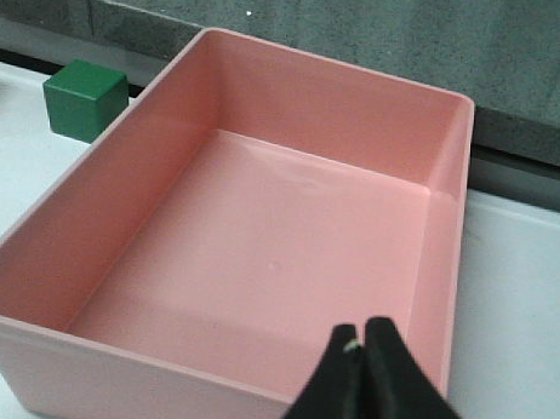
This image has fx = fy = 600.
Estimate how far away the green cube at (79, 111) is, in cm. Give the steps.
Real size ≈ 6.6 cm
Endpoints: (72, 138), (94, 64)
Size in the image = √((94 − 72)² + (138 − 64)²) = 77 px
Depth = focal length × real size ÷ size in the image = 600 × 6.6 ÷ 77 = 51.4 cm
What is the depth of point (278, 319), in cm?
42.0
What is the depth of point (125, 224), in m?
0.432
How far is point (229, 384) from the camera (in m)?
0.274
